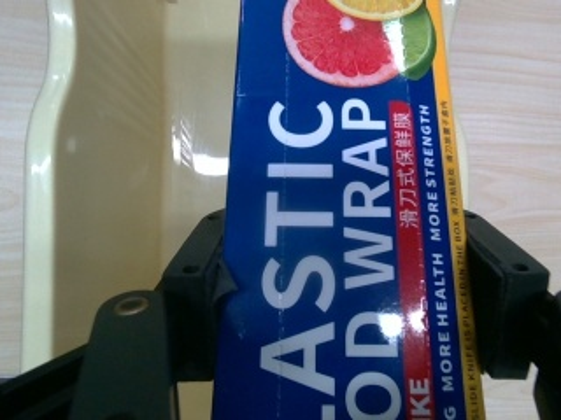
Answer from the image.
The z-distance from the camera to the spot at (458, 84) is 321 mm.
Looking at the spot at (237, 307) and the spot at (74, 158), the camera sits closer to the spot at (237, 307).
From the lens, the plastic wrap box at (337, 228) is about 84 mm away.
Looking at the spot at (235, 23) and the spot at (288, 329), what sits nearer the lens is the spot at (288, 329).
Along the camera's viewing axis, the spot at (465, 321) is 78 mm out.
Going straight from the spot at (237, 307) to the plastic wrap box at (337, 228) covers 27 mm.
In this image, the depth of the spot at (521, 62) is roughly 327 mm.
